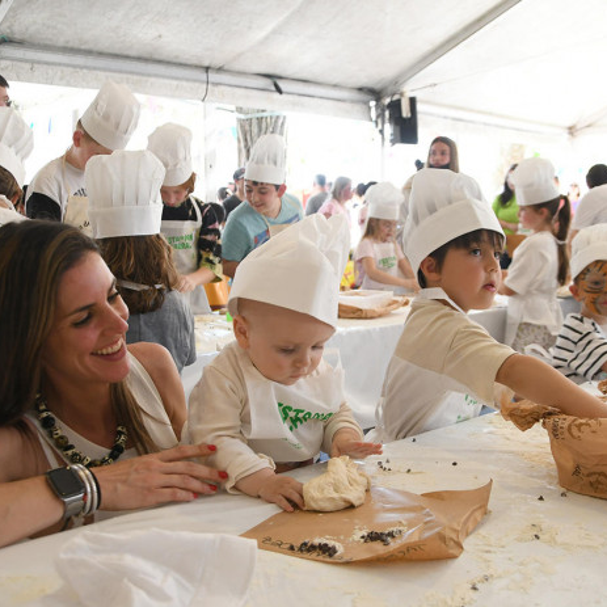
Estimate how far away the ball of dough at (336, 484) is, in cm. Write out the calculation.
Edge pixels: (303, 484), (370, 484)
Real size ≈ 13.2 cm
Size in the image = 370 - 303 = 67 px
Focal length ≈ 640 px
Distance = focal length · real size / size in the image = 640 · 13.2 / 67 = 126.1 cm
